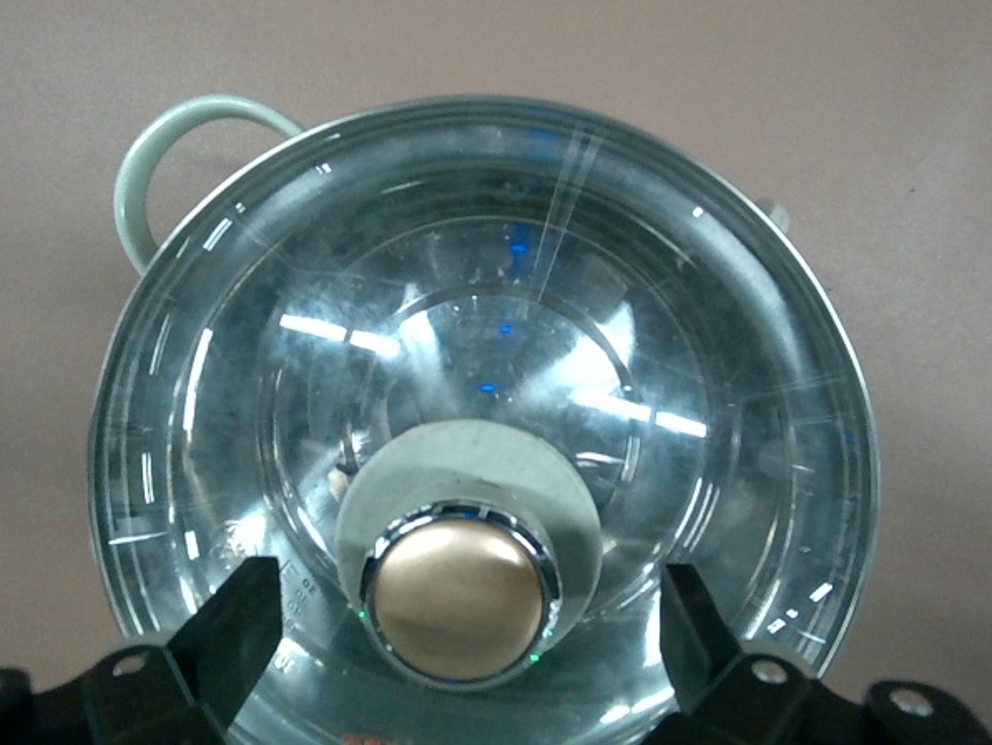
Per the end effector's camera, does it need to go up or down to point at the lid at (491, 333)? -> up
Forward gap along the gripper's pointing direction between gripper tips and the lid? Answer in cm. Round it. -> 6
